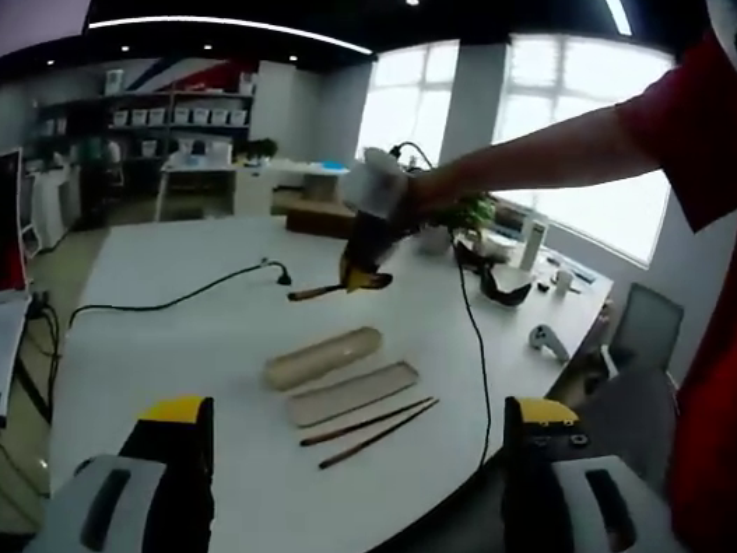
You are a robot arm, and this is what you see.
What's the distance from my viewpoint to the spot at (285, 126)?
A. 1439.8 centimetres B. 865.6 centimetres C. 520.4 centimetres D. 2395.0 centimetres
C.
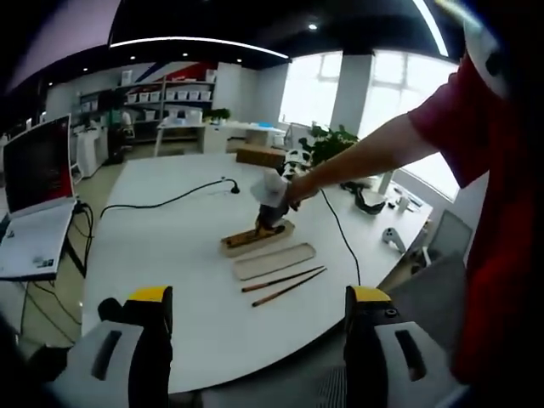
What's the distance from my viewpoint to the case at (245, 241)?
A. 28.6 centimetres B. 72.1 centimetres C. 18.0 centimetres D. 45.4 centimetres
D.
